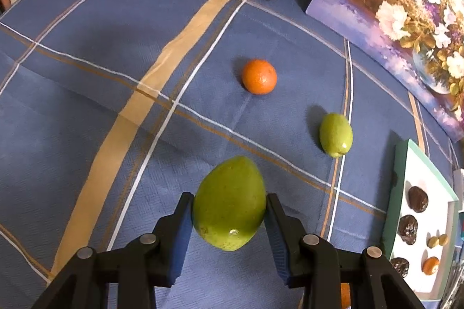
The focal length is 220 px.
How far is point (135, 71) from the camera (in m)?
0.206
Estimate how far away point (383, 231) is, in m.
0.211
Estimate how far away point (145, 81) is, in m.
0.205
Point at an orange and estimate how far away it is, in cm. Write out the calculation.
Position in the image: (259, 75)
Opposite edges: (241, 76), (277, 76)
Apparent span = 277 - 241 = 36 px
Physical span: about 3.7 cm
Depth = focal length * physical span / apparent span = 220 * 3.7 / 36 = 22.6 cm
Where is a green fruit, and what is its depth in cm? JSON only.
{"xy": [229, 202], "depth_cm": 9.9}
